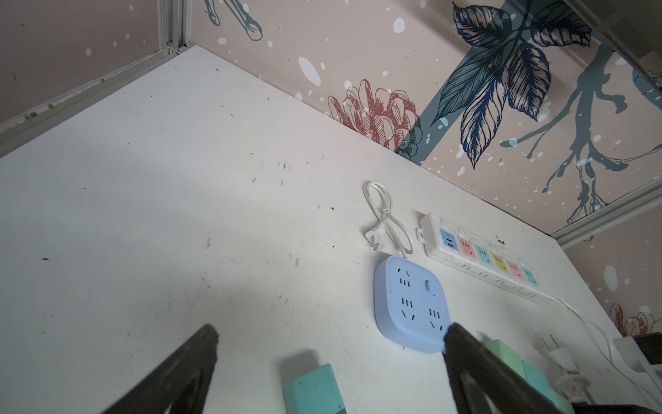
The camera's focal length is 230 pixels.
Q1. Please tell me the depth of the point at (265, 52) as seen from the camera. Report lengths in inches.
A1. ~19.7 inches

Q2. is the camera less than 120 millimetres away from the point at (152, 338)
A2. no

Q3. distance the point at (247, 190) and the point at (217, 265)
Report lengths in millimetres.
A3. ~104 millimetres

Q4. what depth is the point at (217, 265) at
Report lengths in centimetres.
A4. ~23.7 centimetres

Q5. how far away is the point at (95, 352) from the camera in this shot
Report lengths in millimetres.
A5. ~165 millimetres

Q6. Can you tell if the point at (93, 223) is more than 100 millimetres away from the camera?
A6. yes

